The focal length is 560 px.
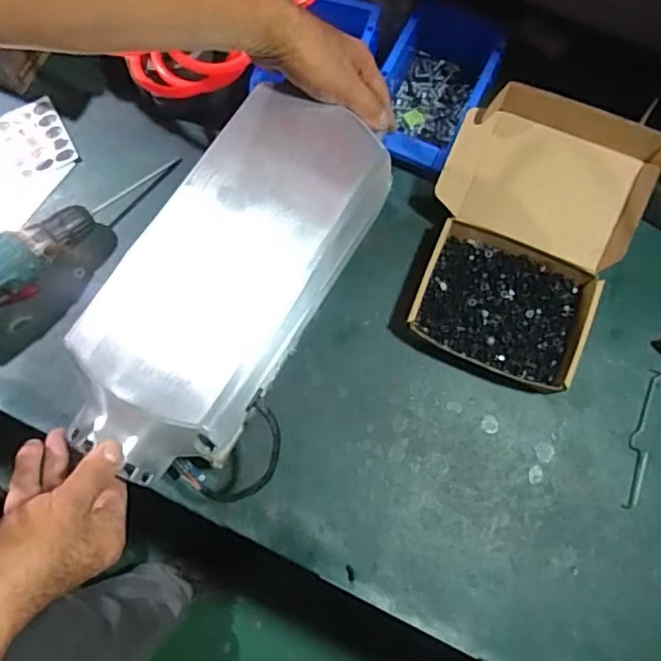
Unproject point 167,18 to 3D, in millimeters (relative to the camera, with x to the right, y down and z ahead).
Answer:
(-104, -199, 358)

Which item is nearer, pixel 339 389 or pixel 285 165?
pixel 285 165

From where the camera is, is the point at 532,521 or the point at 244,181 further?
the point at 532,521

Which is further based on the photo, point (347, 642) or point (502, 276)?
point (347, 642)

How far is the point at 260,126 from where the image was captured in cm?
46.4

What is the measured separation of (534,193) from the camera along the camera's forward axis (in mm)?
613

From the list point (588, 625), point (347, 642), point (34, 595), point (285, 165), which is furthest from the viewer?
point (347, 642)

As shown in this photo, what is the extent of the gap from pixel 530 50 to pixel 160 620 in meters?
1.035

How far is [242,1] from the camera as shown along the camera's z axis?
0.387m

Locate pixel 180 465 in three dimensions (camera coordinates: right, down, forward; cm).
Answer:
(-13.7, 12.3, 51.7)

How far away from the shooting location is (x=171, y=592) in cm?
103.6

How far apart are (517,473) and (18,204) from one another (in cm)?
64.6

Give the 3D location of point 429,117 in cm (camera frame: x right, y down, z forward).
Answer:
(12.2, -26.1, 68.8)

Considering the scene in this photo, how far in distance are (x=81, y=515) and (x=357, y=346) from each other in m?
0.335

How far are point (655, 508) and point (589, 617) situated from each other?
13.1cm

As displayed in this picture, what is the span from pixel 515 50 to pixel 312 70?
42.1cm

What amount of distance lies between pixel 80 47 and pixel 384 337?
39.7cm

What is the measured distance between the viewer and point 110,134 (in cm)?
69.7

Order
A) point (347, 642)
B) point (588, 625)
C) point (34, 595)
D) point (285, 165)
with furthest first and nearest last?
point (347, 642) → point (588, 625) → point (285, 165) → point (34, 595)

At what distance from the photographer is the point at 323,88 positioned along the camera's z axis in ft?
1.494

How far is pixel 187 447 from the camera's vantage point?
452 mm

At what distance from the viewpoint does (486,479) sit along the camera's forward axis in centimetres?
59.1

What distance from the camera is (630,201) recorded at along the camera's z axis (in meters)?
0.586
